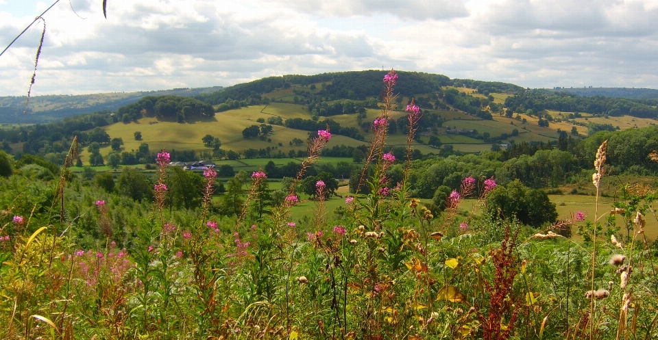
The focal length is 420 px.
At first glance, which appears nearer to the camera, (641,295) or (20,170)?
(641,295)

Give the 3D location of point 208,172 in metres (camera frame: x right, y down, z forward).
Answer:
(-1.04, 0.02, 3.63)

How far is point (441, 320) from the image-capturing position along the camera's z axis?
2.46 m

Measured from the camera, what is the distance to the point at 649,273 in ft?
11.0

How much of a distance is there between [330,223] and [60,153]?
85.0m

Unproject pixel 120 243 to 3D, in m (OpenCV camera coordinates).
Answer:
(-8.14, 2.89, 16.38)

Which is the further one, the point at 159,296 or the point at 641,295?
the point at 159,296

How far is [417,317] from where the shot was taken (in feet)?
7.30

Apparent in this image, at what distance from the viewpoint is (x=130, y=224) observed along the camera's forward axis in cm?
1841

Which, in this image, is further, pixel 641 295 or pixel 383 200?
pixel 383 200

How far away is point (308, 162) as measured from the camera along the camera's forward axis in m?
3.58

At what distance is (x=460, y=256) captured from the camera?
3100mm

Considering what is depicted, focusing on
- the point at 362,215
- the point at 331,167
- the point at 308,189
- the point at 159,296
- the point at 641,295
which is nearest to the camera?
the point at 641,295

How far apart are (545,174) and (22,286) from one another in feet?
266

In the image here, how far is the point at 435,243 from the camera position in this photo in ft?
11.9

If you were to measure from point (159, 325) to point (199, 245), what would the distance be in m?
0.59

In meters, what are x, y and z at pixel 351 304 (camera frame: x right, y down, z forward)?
(0.15, 0.89, 2.79)

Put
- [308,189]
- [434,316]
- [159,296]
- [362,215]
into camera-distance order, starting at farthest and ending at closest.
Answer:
[308,189], [362,215], [159,296], [434,316]

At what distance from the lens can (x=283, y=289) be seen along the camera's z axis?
3.02m

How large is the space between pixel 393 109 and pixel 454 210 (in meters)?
1.12

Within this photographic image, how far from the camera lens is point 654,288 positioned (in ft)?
9.41

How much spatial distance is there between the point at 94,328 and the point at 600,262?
188 inches

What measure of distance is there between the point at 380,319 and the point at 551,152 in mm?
84805
